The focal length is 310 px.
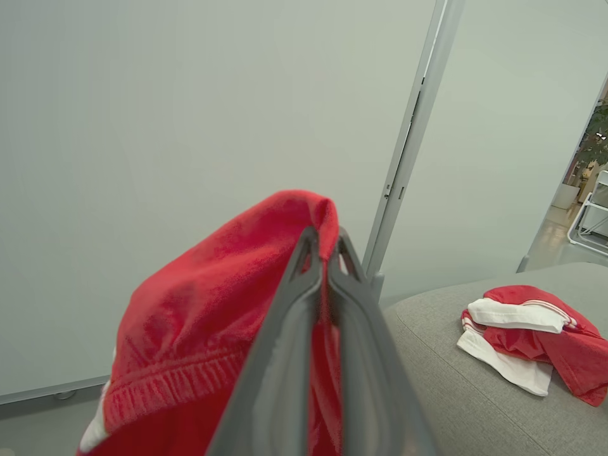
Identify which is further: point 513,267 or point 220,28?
point 513,267

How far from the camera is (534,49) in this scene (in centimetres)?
83.4

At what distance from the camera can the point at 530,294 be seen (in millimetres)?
503

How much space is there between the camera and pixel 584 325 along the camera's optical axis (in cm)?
41.2

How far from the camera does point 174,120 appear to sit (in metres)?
0.482

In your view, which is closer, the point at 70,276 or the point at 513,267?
the point at 70,276

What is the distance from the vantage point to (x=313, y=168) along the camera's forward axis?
2.117 feet

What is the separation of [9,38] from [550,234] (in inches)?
162.60

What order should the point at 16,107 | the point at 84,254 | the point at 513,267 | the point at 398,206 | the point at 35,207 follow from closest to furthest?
the point at 16,107, the point at 35,207, the point at 84,254, the point at 398,206, the point at 513,267

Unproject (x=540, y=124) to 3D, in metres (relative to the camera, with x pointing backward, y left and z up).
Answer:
(-1.006, -0.819, 0.358)

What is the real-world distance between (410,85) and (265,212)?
0.707 meters

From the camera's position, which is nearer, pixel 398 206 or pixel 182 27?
pixel 182 27

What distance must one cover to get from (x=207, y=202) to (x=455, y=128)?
66.9 centimetres

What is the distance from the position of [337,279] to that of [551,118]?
134.3 centimetres

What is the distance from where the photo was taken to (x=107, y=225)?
0.500 metres

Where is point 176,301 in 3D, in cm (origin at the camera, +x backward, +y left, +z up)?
(-10.7, 4.3, -2.5)

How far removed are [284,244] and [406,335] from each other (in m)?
0.484

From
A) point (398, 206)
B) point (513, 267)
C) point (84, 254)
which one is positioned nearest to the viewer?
point (84, 254)

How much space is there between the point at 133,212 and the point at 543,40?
3.811 ft

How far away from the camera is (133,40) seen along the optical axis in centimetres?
41.0

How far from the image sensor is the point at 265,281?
0.104 metres

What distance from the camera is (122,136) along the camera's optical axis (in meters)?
0.457

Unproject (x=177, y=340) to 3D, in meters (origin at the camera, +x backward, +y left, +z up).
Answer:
(-0.102, 0.041, -0.036)
